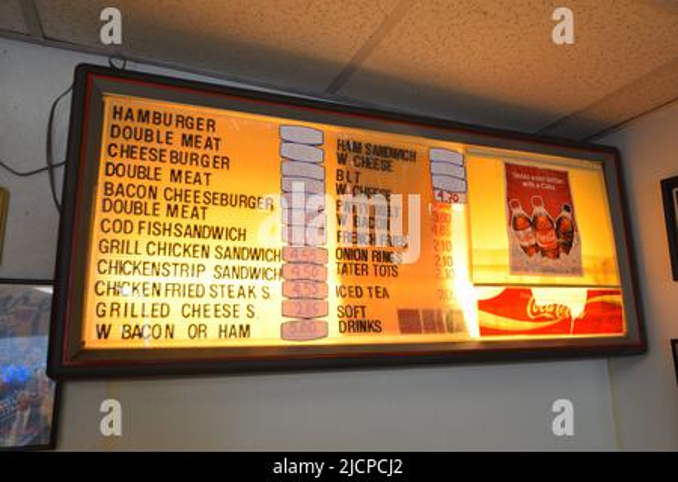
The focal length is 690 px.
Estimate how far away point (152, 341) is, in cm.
155.4
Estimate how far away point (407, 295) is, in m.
1.81
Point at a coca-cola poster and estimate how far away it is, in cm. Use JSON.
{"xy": [541, 222], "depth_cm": 204.3}
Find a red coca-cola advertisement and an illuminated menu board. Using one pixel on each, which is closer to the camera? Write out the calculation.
Red coca-cola advertisement: pixel (549, 311), depth ≈ 196.8 cm
Illuminated menu board: pixel (323, 238), depth ≈ 175.1 cm
Compare the depths: 175.1 < 196.8
Closer to the camera: illuminated menu board
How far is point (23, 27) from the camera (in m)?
1.68
